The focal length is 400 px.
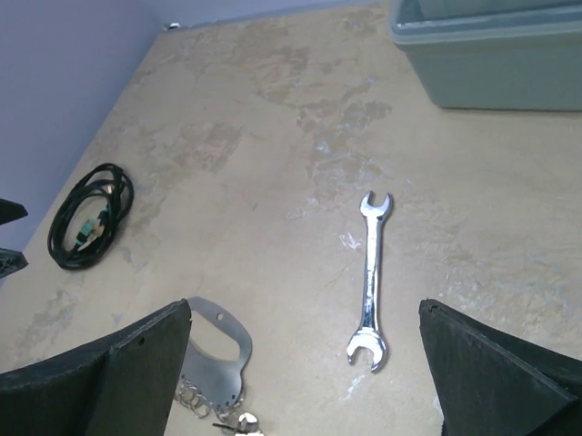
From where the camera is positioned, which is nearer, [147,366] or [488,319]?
[147,366]

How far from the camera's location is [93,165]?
0.734 meters

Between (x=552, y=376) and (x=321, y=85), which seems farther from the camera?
(x=321, y=85)

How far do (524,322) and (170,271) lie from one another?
1.301 feet

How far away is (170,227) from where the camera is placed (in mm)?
547

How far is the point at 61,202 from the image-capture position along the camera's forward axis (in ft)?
2.437

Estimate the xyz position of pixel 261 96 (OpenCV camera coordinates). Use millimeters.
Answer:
(-42, -175, 574)

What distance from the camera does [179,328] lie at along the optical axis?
116 millimetres

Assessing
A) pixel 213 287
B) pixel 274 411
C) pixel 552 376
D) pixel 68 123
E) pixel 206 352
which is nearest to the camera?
pixel 552 376

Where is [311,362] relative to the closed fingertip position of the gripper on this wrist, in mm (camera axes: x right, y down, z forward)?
(14, 105, 212)

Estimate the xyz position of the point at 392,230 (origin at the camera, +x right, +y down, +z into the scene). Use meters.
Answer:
(0.098, 0.012, 0.377)

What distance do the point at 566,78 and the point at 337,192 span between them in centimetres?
22.7

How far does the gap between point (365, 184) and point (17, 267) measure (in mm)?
316

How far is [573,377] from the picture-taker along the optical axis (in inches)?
2.32

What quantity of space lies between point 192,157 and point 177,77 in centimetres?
21.7

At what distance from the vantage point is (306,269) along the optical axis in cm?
40.6

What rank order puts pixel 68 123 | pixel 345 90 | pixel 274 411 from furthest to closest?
pixel 68 123 → pixel 345 90 → pixel 274 411

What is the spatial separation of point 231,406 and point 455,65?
374mm

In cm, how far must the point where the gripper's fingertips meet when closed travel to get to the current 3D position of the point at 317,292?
24.6

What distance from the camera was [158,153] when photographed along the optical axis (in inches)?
25.35

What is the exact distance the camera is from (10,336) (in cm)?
62.7

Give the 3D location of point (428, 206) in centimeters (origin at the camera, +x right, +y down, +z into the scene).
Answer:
(13.1, -1.1, 36.8)

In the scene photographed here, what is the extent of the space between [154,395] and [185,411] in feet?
1.150

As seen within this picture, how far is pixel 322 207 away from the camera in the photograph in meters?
0.431

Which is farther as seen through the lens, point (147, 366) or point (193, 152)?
point (193, 152)

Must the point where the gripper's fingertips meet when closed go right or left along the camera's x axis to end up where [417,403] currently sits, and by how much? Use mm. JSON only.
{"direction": "right", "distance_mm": 94}

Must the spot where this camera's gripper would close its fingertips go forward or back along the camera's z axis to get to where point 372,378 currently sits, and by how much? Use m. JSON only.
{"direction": "forward", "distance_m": 0.178}
